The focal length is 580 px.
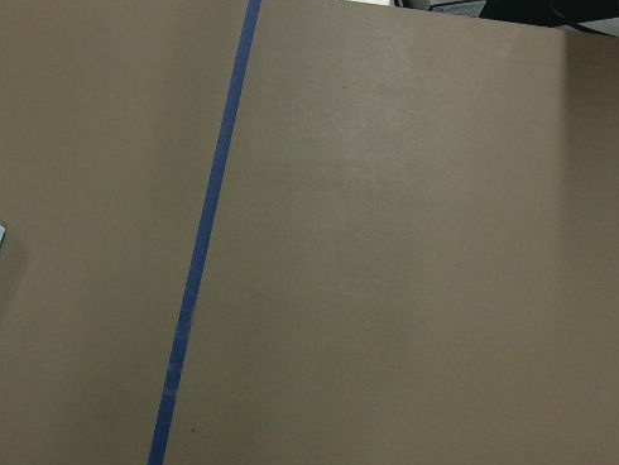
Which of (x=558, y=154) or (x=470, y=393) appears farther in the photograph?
(x=558, y=154)

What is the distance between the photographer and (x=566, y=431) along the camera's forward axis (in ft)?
1.323

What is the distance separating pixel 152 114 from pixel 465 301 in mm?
272

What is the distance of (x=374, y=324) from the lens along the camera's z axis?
41.4 centimetres

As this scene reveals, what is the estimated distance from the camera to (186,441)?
1.274 ft

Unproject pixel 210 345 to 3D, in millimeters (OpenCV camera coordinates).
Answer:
(-69, 78, 405)

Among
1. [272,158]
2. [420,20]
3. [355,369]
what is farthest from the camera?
[420,20]

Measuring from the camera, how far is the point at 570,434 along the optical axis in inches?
15.86

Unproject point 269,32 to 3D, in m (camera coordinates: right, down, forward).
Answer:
(-0.032, -0.161, 0.466)

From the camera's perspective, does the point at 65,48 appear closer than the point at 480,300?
No

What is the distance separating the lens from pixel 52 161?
0.432 m

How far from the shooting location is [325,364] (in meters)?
0.406

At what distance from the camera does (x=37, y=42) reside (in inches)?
17.91

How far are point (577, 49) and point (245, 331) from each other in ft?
1.128

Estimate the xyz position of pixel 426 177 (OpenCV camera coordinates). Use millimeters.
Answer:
(88, -41, 442)

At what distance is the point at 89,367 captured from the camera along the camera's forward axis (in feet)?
1.303

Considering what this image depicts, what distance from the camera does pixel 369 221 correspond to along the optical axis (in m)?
0.432

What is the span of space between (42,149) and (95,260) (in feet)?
0.322

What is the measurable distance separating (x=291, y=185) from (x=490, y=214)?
0.489 feet

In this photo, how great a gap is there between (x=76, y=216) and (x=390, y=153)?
0.785 feet

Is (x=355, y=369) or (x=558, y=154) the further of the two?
(x=558, y=154)

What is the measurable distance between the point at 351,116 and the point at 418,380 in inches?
7.90

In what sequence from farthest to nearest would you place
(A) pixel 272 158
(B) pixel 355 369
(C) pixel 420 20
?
1. (C) pixel 420 20
2. (A) pixel 272 158
3. (B) pixel 355 369
